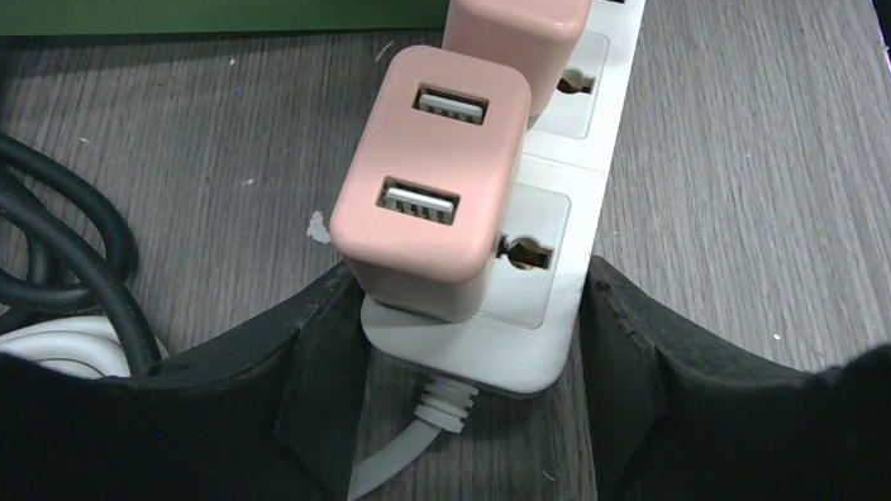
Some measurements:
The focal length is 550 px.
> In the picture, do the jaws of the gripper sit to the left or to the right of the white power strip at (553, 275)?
Left
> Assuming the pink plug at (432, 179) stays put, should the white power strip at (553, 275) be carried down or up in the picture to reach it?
Up
